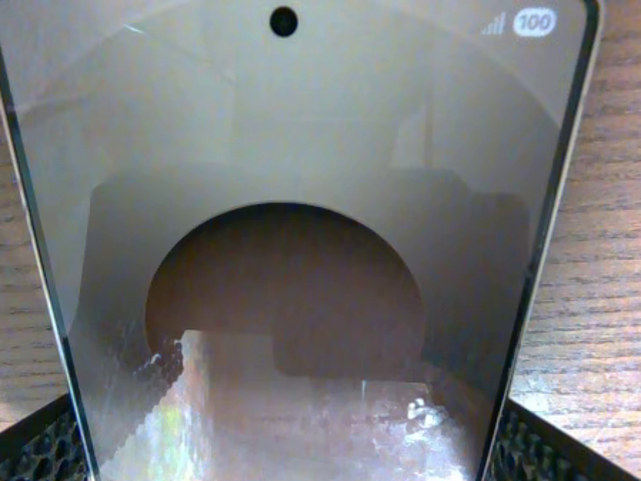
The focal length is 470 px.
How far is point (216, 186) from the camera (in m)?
0.068
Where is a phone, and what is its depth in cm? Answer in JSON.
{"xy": [291, 157], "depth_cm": 6.6}
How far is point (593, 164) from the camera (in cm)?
7.3
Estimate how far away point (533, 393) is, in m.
0.092
